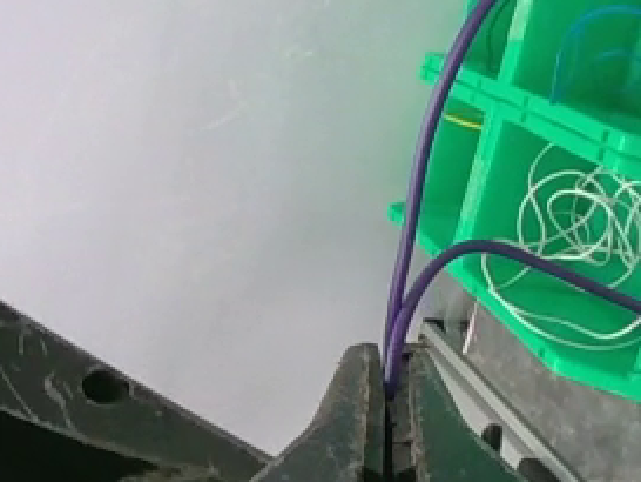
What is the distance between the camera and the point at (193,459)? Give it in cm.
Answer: About 17.5 centimeters
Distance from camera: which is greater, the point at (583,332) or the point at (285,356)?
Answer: The point at (285,356)
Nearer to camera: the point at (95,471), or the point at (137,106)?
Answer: The point at (95,471)
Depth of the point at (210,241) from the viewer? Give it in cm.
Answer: About 74.2 centimeters
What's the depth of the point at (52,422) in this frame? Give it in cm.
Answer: About 17.9 centimeters
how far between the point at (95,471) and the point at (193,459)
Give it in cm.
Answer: About 2.0 centimeters
